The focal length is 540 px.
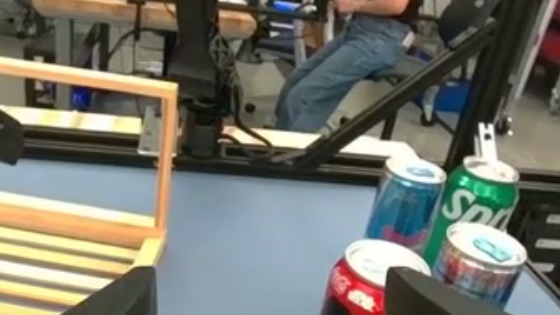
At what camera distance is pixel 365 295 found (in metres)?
0.333

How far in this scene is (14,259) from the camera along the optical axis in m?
0.470

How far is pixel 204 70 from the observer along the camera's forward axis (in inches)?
25.37

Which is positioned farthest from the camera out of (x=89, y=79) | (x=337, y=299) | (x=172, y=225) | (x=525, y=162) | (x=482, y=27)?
(x=525, y=162)

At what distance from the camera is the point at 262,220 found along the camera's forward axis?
62.9cm

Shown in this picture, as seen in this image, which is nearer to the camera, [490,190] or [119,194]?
[490,190]

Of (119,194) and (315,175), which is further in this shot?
(315,175)

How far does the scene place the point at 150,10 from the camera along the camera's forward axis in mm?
1708

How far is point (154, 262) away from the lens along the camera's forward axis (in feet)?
1.601

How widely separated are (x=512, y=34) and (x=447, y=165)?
7.32 inches

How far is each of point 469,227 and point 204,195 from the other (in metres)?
0.351

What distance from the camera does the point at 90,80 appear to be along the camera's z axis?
459mm

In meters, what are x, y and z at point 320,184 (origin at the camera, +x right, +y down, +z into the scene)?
(0.053, 0.037, 0.747)

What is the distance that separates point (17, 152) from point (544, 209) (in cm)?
72.0

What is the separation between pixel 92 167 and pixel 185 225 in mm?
161

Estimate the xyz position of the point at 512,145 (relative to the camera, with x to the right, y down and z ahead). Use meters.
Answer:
(1.113, -0.050, 2.748)

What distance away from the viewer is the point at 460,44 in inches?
26.48

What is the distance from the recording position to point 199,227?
58.8 centimetres

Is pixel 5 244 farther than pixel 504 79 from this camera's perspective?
No

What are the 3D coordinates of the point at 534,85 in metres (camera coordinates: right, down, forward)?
(1.533, -0.428, 3.498)

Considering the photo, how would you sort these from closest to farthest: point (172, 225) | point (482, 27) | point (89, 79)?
point (89, 79) → point (172, 225) → point (482, 27)

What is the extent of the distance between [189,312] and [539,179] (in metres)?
0.557

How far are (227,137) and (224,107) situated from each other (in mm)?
63
